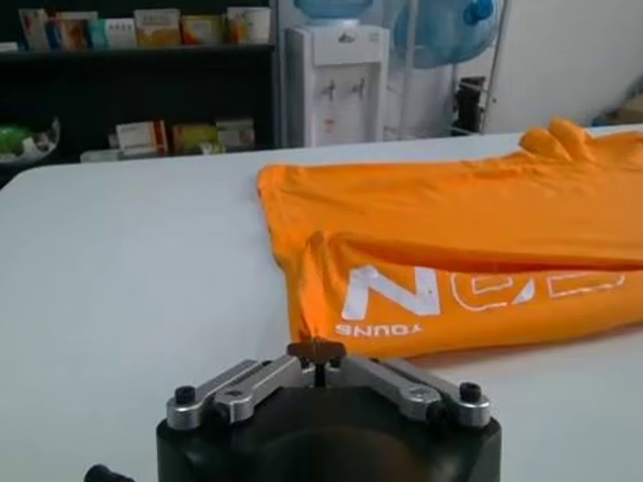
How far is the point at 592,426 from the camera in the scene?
0.208m

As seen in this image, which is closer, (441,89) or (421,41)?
(421,41)

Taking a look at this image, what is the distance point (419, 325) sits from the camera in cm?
25.5

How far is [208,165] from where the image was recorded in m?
0.515

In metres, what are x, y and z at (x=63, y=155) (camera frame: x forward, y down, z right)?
(1.570, -0.326, -0.984)

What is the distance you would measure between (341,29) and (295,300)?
51.65 inches

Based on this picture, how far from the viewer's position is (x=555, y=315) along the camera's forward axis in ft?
0.856

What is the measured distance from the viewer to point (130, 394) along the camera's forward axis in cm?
21.6

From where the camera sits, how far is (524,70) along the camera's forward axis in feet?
6.525

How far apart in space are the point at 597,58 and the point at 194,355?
95.28 inches

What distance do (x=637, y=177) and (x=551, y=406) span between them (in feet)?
1.222

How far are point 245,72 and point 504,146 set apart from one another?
1320 millimetres

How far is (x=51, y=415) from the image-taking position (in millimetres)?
203

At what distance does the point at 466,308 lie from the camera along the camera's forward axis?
10.59 inches

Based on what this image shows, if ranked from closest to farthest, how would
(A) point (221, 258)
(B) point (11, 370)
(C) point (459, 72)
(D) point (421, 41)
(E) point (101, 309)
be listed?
(B) point (11, 370)
(E) point (101, 309)
(A) point (221, 258)
(D) point (421, 41)
(C) point (459, 72)

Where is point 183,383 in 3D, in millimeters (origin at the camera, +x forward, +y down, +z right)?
(224, 76, -74)

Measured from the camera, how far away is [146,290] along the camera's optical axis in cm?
29.6

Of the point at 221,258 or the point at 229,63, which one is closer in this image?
the point at 221,258

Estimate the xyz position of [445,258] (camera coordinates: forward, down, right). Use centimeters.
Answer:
(31.4, 1.3, 8.8)

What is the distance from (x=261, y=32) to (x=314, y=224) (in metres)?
1.246

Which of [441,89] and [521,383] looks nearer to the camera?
[521,383]

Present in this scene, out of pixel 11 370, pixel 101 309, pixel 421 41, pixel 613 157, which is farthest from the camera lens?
pixel 421 41

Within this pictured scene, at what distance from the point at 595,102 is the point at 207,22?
184.7cm
